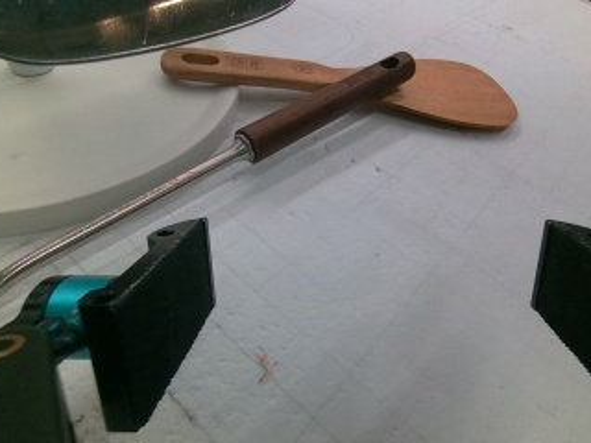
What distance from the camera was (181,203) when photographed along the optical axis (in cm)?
18.3

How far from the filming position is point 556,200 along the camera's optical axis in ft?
0.69

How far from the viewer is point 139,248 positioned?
0.17m

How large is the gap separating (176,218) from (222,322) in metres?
0.05

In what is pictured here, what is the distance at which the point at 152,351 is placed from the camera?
76 millimetres

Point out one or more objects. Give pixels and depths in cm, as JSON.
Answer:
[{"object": "brown handle", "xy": [320, 104], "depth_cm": 20.1}, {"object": "wooden spatula", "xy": [442, 87], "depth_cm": 25.7}]

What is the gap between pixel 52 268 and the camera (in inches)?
6.15

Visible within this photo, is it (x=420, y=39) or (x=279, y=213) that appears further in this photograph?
(x=420, y=39)

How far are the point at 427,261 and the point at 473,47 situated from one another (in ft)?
0.80

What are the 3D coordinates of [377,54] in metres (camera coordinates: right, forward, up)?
(0.062, 0.296, 0.126)

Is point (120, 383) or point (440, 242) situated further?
point (440, 242)

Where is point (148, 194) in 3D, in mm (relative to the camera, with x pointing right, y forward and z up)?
(-60, 170, 11)

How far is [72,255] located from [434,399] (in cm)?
14.4

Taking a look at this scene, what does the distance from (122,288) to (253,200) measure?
120mm

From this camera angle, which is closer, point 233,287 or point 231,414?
point 231,414

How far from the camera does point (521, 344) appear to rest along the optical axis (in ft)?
0.49

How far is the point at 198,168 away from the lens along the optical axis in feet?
0.59

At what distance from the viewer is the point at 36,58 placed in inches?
6.33
